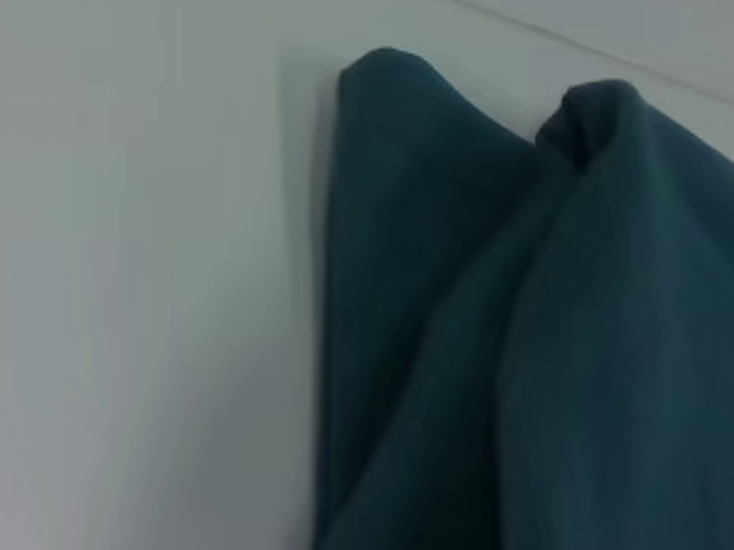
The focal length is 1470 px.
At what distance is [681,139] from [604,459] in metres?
0.114

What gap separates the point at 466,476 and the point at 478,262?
54 millimetres

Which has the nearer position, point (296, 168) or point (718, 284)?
point (296, 168)

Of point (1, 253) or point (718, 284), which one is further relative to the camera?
point (718, 284)

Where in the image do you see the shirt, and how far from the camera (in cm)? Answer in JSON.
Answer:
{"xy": [655, 447], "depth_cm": 30.5}

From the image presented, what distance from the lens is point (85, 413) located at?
9.60 inches

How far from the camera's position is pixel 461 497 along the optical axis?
0.270 metres

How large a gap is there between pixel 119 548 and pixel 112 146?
84 mm

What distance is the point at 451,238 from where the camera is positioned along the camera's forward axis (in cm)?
31.4

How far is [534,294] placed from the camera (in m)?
0.310

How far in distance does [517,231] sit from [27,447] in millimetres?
130

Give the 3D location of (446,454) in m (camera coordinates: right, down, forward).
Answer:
(0.014, 0.033, 0.274)

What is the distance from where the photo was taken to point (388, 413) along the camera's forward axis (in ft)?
0.910

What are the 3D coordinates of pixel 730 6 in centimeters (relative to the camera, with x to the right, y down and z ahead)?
(10.6, -8.0, 44.8)

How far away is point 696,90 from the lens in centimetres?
41.1

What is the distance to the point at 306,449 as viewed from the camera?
26.5 centimetres

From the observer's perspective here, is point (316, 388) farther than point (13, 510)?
Yes

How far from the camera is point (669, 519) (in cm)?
29.8
